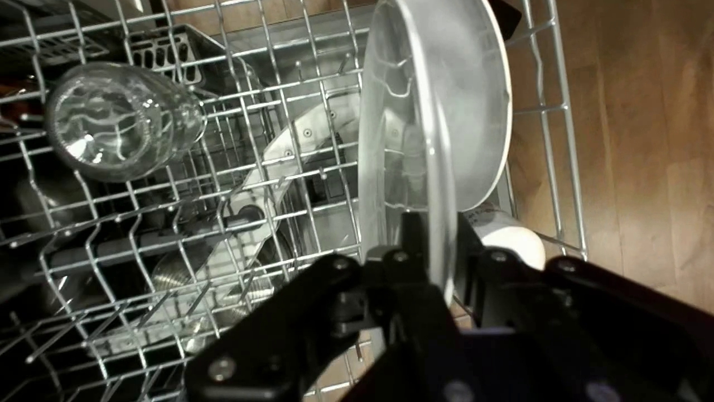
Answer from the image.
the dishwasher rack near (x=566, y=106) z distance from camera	11.6 inches.
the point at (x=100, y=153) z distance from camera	10.1 inches.
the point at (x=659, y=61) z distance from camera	41.2 inches.
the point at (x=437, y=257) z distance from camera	5.7 inches.
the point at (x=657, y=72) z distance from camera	41.4 inches.
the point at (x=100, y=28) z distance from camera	15.4 inches.
